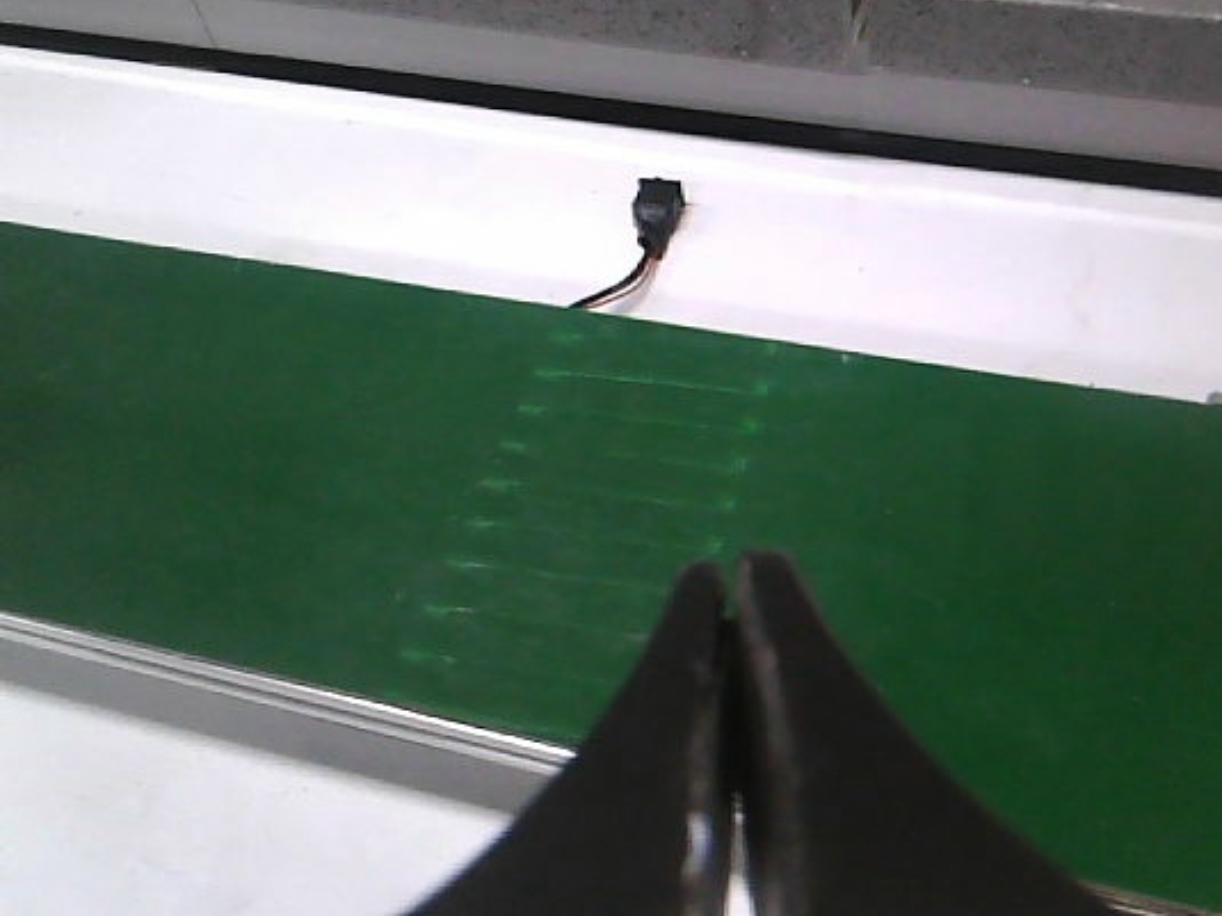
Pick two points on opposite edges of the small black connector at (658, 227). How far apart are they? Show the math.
True size ≈ 3.8 cm
Edge pixels: (658, 179), (658, 259)
Size in the image = 259 − 179 = 80 px
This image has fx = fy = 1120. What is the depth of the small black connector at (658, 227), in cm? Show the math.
Depth = focal length × true size ÷ size in the image = 1120 × 3.8 ÷ 80 = 53.2 cm
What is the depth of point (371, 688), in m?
0.311
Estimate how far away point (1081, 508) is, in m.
0.327
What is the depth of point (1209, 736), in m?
0.284
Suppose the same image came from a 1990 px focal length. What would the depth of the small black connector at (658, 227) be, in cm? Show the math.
Depth = focal length × true size ÷ size in the image = 1990 × 3.8 ÷ 80 = 94.5 cm
